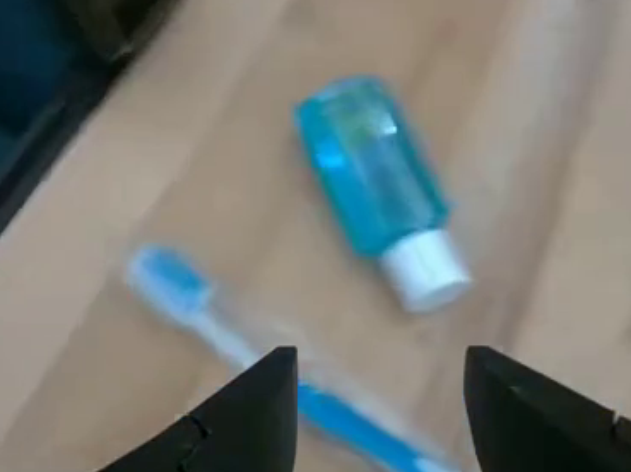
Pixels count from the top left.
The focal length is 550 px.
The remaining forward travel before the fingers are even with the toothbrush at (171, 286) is 7.1 centimeters.
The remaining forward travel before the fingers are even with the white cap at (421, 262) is 7.1 centimeters.
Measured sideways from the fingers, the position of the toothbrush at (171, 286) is 6.1 centimeters to the left.
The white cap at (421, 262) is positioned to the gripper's right.
